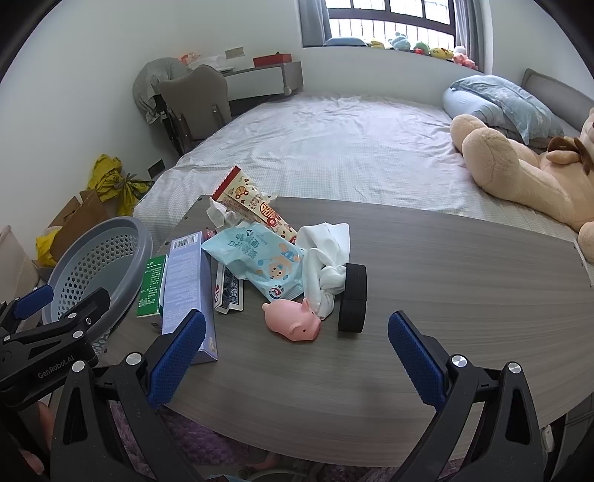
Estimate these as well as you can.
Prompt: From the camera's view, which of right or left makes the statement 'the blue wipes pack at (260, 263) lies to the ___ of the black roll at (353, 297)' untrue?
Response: Right.

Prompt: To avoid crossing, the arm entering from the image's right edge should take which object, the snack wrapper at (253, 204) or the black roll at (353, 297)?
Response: The black roll.

